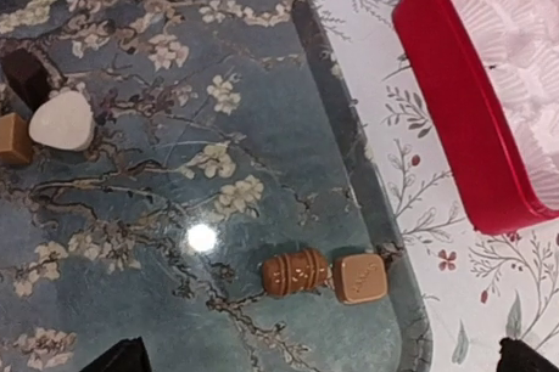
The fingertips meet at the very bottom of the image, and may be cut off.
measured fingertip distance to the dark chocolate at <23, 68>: 20.0 cm.
